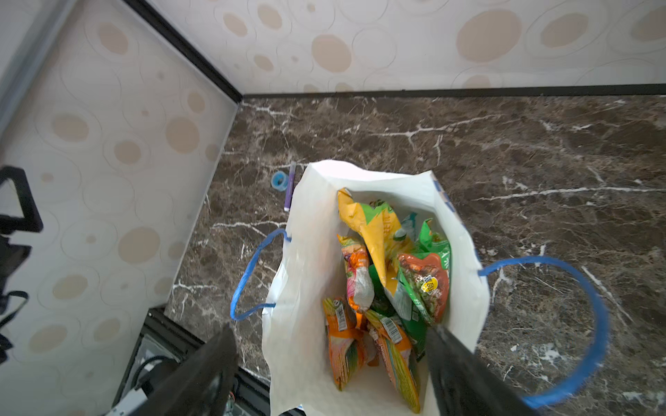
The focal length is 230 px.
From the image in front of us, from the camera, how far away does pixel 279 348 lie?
28.7 cm

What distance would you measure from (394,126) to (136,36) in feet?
2.286

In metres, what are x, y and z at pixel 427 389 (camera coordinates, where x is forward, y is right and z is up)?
(0.319, 0.130, -0.236)

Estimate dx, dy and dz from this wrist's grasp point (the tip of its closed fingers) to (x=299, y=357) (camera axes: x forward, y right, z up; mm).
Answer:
(232, -45, -149)

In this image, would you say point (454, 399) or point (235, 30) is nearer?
point (454, 399)

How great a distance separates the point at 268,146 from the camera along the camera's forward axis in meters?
0.721

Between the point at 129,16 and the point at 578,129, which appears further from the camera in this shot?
the point at 129,16

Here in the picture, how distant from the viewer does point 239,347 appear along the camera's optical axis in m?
0.578

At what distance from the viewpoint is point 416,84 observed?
593 millimetres

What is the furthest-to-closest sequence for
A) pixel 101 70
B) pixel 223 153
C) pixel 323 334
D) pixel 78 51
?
pixel 223 153
pixel 101 70
pixel 78 51
pixel 323 334

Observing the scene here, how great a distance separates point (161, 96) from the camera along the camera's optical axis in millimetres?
671

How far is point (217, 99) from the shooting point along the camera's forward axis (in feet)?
2.709

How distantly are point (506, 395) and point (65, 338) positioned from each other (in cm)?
90.6

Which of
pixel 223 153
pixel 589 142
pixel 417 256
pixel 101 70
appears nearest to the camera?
pixel 417 256

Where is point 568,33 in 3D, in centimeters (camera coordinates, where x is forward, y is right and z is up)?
(39.6, 40.1, 27.5)

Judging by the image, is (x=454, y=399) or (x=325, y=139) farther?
(x=325, y=139)

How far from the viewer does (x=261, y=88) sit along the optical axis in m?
0.801

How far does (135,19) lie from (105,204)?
1.473 ft

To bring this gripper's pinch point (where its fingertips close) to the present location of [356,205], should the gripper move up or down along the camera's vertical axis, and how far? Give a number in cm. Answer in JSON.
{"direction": "up", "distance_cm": 5.0}

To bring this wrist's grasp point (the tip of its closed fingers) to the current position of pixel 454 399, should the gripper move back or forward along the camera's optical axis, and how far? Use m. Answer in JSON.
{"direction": "back", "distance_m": 0.018}

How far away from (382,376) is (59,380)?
79.0 centimetres

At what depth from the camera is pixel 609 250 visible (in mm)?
371

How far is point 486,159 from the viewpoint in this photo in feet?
1.561

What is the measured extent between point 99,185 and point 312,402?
0.686 m

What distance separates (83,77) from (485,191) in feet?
2.967

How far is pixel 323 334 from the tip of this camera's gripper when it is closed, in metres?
0.336

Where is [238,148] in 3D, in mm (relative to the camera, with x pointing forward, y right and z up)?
(771, -311, 177)
